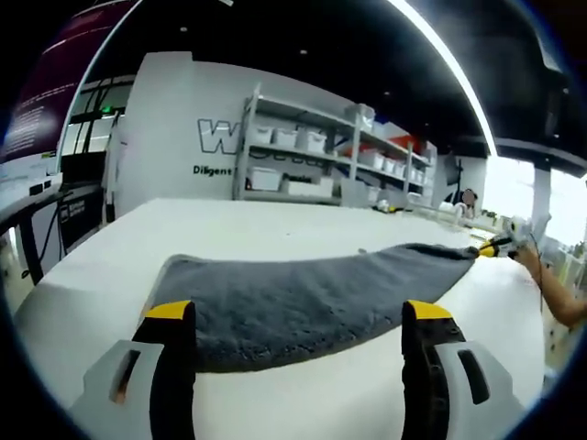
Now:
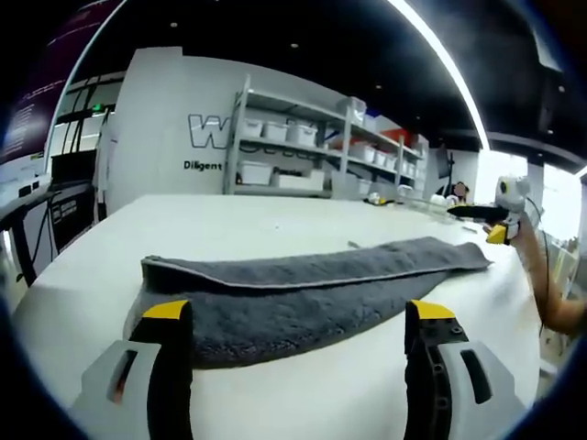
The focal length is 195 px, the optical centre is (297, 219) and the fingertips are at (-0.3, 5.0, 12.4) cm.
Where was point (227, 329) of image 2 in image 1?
[241, 333]
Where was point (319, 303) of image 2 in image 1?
[332, 309]
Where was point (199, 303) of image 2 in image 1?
[211, 307]
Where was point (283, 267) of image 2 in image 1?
[295, 271]
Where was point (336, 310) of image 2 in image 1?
[348, 316]
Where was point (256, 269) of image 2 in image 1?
[268, 273]
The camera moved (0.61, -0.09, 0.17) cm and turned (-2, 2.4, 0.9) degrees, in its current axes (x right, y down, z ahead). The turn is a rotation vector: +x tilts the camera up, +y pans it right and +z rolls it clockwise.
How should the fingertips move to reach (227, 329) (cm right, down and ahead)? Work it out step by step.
Same point in image 1: (241, 333)
Lens distortion: too large to triangulate
Estimated depth ≈ 13.0 cm
Right of the camera ≈ -5.6 cm
Down from the camera ≈ 8.8 cm
Offset = (right, down, depth) - fingertips = (-5.6, 8.8, 13.0) - (-0.3, 5.0, 12.4) = (-5.3, 3.8, 0.6) cm
Between the fingers? no
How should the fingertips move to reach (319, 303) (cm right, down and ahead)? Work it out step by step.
Same point in image 1: (332, 309)
Lens distortion: small
With the camera's turn undone = (332, 309) rotated by (2, -2.4, -0.9) degrees = (324, 300)
Parallax in x = 324 - 319 = 5 px, too small to triangulate
Estimated depth ≈ 18.8 cm
Right of the camera ≈ 2.3 cm
Down from the camera ≈ 8.8 cm
Offset = (right, down, depth) - fingertips = (2.3, 8.8, 18.8) - (-0.3, 5.0, 12.4) = (2.6, 3.8, 6.4) cm
Between the fingers? no
